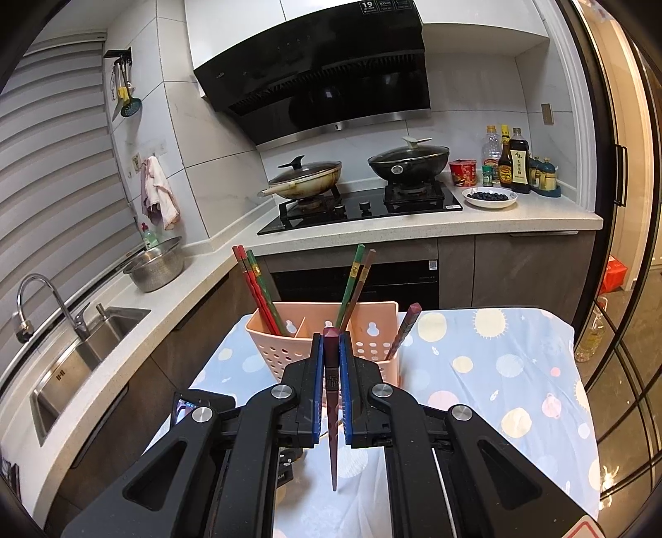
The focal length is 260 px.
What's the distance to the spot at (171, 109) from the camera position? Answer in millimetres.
It's 667 mm away.
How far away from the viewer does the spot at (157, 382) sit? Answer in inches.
20.5 in, roughly.
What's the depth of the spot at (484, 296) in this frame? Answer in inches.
30.2 in or so.
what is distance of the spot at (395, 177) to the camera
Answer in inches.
I'd say 33.8 in.
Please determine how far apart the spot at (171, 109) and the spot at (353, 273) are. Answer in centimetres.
Somewhere around 96.8 cm.
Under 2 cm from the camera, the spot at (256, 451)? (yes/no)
no
